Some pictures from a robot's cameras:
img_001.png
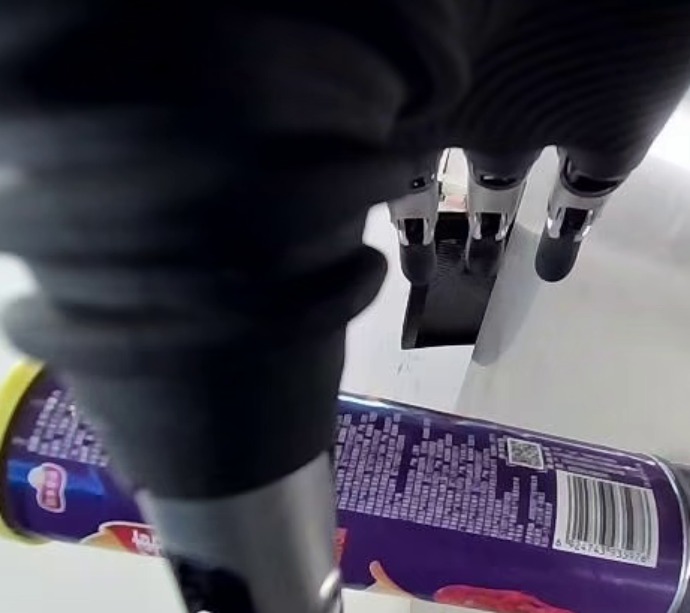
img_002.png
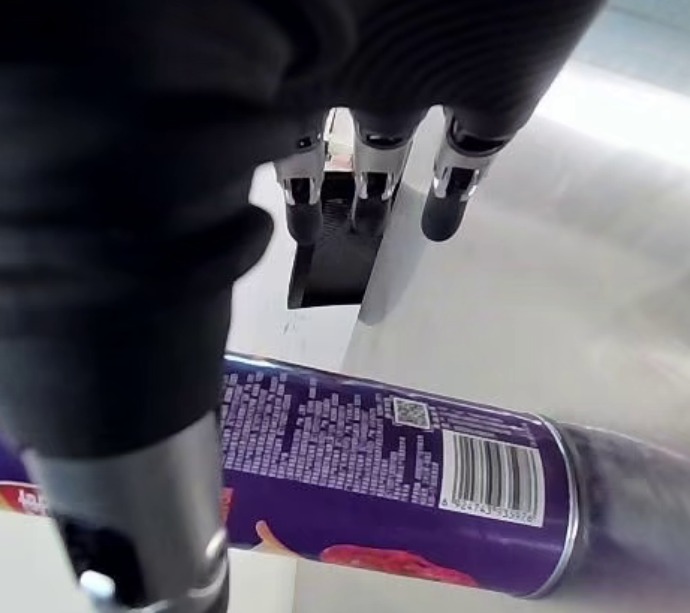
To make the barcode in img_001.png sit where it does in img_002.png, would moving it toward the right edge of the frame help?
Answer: no
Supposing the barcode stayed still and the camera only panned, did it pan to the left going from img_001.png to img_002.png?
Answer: no
